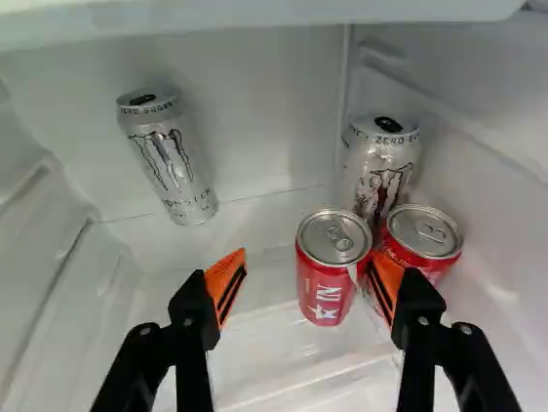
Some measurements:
With the gripper opened to 3 centimeters, will the silver can at column 150, row 115 fit between the fingers?
Answer: nope
What depth does the camera see the red can at column 421, row 236 at?
Answer: approximately 17.2 centimeters
Which of these is closer to the viewer: the silver can at column 150, row 115 or the fridge at column 496, row 71?
Answer: the fridge
